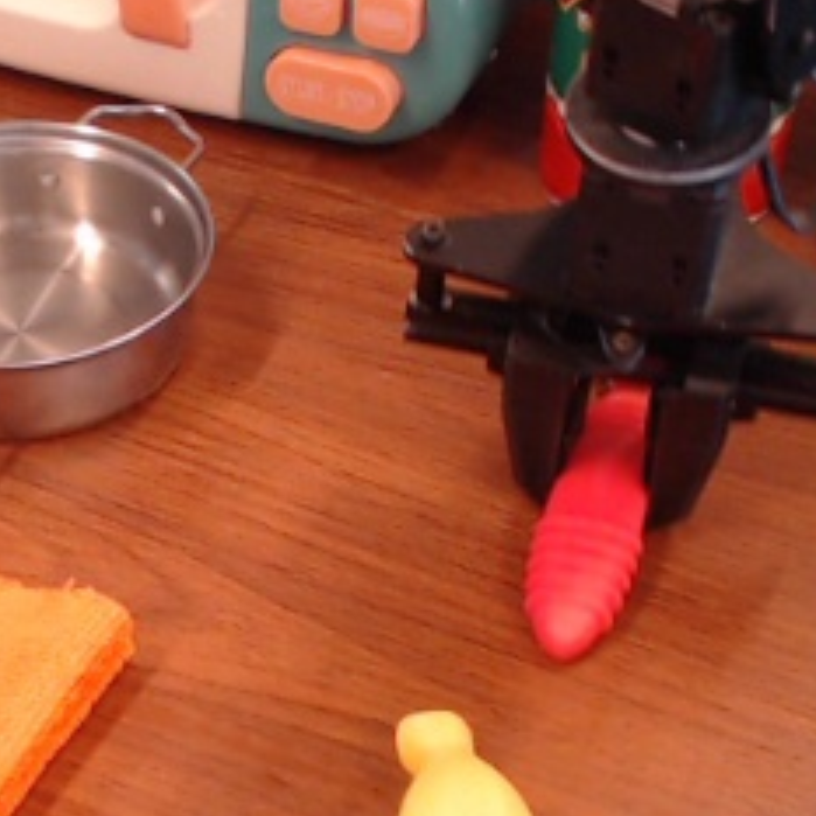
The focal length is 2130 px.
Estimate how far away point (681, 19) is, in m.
0.39
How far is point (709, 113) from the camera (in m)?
0.40
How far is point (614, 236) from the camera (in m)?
0.43
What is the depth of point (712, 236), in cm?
42.6
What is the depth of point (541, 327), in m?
0.47
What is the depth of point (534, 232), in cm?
46.3
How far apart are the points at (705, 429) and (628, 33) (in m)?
0.10
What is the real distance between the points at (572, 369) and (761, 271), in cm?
4.5
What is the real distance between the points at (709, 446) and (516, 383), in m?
0.04
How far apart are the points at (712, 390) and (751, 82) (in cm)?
7.5
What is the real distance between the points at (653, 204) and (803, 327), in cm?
4.5
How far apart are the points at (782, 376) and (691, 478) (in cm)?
3.2
